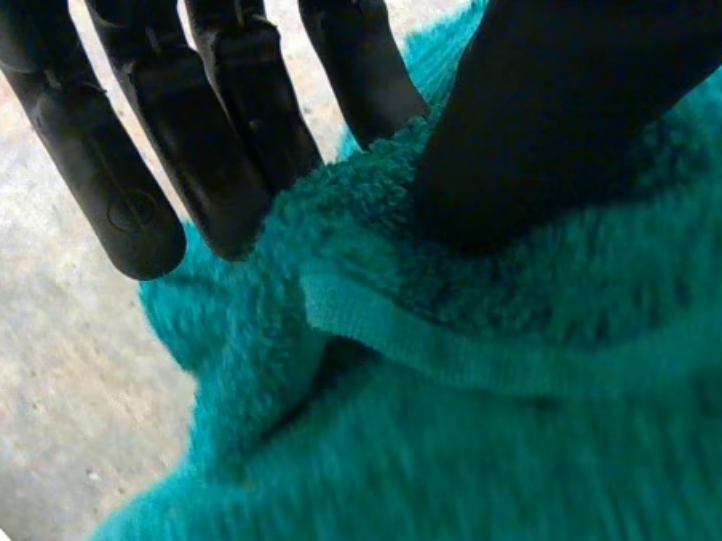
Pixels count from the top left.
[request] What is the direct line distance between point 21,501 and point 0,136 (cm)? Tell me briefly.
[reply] Straight line: 24.0 cm.
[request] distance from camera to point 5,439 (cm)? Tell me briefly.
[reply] 37.9 cm from the camera.
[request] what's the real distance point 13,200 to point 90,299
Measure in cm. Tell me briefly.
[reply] About 8.6 cm apart.
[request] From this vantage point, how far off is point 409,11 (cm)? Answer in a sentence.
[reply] The camera is 44.8 cm from point 409,11.
